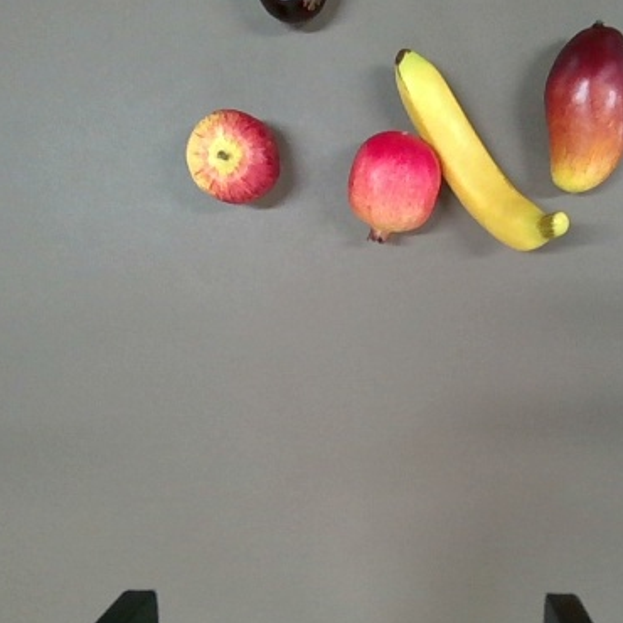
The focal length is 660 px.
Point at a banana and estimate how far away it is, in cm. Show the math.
Position in the image: (505, 212)
Opposite edges: (396, 76), (544, 244)
Size in the image = sqrt((544 - 396)^2 + (244 - 76)^2) = 224 px
True size: about 17.5 cm
Depth = focal length * true size / size in the image = 660 * 17.5 / 224 = 51.6 cm
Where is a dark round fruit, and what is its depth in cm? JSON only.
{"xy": [295, 2], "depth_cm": 49.5}
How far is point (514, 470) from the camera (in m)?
0.62
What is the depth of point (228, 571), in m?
0.66
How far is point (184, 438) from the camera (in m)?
0.63
